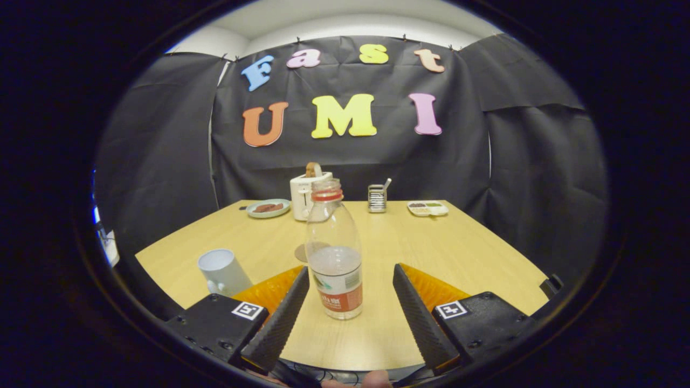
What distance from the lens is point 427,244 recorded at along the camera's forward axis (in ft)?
1.25

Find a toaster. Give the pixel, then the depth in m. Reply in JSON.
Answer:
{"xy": [304, 195], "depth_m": 0.549}

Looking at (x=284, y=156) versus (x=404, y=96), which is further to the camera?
(x=284, y=156)

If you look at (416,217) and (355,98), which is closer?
(416,217)

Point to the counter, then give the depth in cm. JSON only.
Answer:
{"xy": [474, 253], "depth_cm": 31.7}

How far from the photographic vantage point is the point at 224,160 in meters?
0.99

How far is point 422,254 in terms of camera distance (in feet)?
1.13

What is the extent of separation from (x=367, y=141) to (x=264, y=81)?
0.91 metres

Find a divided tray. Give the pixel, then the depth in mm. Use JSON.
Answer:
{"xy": [428, 208], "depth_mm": 596}

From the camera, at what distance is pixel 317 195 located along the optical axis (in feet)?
0.53

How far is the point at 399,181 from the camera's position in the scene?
2.798 feet

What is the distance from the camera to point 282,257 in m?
0.36

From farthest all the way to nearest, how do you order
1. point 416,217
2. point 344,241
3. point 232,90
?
point 232,90 > point 416,217 > point 344,241

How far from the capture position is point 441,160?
2.623ft

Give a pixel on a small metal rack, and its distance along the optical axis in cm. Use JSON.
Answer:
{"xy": [377, 198], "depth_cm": 65.4}

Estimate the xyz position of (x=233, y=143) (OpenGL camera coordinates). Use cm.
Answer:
(-79.2, 44.8, -94.6)

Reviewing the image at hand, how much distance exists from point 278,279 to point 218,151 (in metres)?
1.33

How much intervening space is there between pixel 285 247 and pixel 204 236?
34.4 cm

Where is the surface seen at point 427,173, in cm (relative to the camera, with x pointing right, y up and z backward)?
(39.0, 15.9, -82.5)

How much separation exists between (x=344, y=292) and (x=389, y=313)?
0.10 metres

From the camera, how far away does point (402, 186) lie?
0.86m
